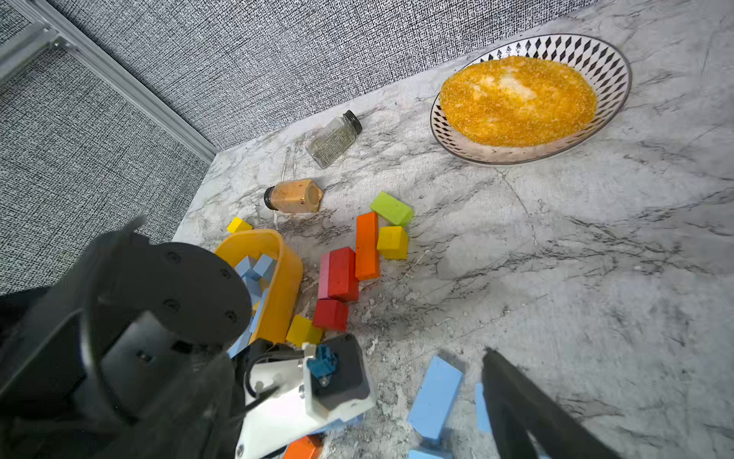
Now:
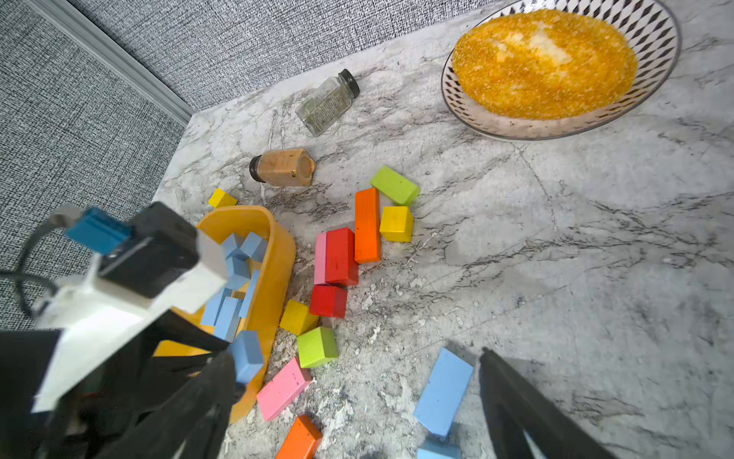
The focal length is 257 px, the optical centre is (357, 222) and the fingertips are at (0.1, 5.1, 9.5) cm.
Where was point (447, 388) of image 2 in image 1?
[438, 393]
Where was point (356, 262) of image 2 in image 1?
[356, 279]
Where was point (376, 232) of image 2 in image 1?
[375, 250]
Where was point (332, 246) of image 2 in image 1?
[335, 264]
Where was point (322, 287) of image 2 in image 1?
[325, 301]
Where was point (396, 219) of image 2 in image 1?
[392, 237]
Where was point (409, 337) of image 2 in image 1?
[404, 347]
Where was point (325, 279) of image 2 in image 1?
[328, 293]
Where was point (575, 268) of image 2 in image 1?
[555, 278]
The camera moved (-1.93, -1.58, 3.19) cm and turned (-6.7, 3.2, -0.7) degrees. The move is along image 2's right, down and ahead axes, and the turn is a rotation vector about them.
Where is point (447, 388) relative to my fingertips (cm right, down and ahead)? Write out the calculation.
Match in image 1: (438, 393)
Lens distortion: small
Without the rotation = (438, 393) rotated by (6.7, -3.2, 0.7) degrees = (416, 351)
Disparity in y = 351 − 388 = -37 px
Pixels from centre = 351 − 222 = 129 px
Depth = (focal length × move down − pixels from centre × move ahead) ÷ disparity = (257 × (-1.58) − 129 × 3.19) ÷ (-37) = (-406.06 − 411.51) ÷ (-37) = -817.57 ÷ (-37) = 22.1 cm
Right of the camera ≈ 7.8 cm
Down from the camera ≈ 13.3 cm
Offset = (right, down, depth) − fingertips = (7.8, 13.3, 22.1) − (0.1, 5.1, 9.5) = (7.7, 8.2, 12.6) cm
Would the fingertips close on that exact spot? no
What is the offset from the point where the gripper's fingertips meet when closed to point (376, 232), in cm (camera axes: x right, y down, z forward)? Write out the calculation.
Match in image 1: (375, 250)
Lens distortion: small
Without the rotation = (375, 250) rotated by (6.7, -3.2, 0.7) degrees = (360, 220)
Disparity in x = 360 − 376 = -16 px
Pixels from centre = 360 − 357 = 3 px
Depth = (focal length × move right − pixels from centre × move ahead) ÷ disparity = (257 × (-1.93) − 3 × 3.19) ÷ (-16) = (-496.01 − 9.57) ÷ (-16) = -505.58 ÷ (-16) = 31.6 cm
Right of the camera = (x − centre x) × depth ÷ focal length = (376 − 357) × 31.6 ÷ 257 = 2.3 cm
Down from the camera = (y − centre y) × depth ÷ focal length = (232 − 222) × 31.6 ÷ 257 = 1.2 cm
Offset = (right, down, depth) − fingertips = (2.3, 1.2, 31.6) − (0.1, 5.1, 9.5) = (2.2, -3.9, 22.1) cm
Would the fingertips close on that exact spot? no
